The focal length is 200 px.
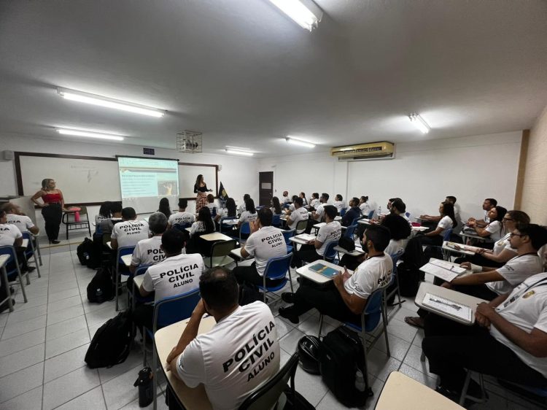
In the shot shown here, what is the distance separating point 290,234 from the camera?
13.0 ft

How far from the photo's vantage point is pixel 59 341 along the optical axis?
2172 millimetres

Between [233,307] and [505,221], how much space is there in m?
3.42

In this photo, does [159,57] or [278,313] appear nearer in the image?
[159,57]

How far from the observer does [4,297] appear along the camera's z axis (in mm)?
2713

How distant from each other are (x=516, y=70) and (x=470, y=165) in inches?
173

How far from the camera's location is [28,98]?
10.2 feet

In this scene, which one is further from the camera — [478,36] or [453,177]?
[453,177]

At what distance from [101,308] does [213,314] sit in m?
2.73

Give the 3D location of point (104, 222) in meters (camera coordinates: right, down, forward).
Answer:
(-3.12, 0.33, 3.77)

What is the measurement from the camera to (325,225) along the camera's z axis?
3.12 meters

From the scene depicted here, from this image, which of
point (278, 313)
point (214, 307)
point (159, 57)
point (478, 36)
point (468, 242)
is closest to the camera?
point (214, 307)

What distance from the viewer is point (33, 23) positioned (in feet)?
5.21

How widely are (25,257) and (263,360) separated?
185 inches

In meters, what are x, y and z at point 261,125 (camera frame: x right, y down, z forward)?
(-0.28, -1.81, 4.68)

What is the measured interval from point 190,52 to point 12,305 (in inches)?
155

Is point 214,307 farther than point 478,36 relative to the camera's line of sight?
No

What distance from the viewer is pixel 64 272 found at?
12.6 ft

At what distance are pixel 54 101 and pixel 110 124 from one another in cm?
142

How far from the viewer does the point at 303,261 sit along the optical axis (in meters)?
3.43

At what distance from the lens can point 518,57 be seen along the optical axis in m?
1.96

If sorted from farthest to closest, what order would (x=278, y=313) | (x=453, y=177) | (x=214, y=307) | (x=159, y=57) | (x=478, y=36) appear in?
1. (x=453, y=177)
2. (x=278, y=313)
3. (x=159, y=57)
4. (x=478, y=36)
5. (x=214, y=307)

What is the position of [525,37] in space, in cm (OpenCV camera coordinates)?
(207, -137, 168)
